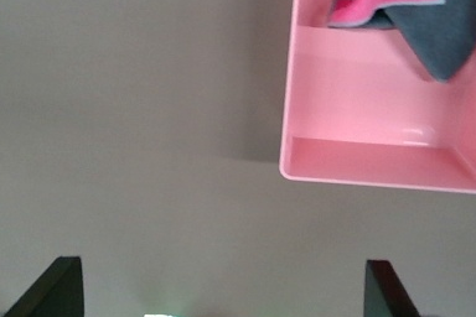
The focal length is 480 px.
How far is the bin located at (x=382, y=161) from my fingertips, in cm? 44.9
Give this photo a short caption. Cloths in a pink bin, seen from a gripper
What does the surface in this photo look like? It is a plain, smooth grey surface.
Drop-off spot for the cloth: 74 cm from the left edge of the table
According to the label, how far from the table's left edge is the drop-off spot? 74 cm
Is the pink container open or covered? It is open, with no lid on it.
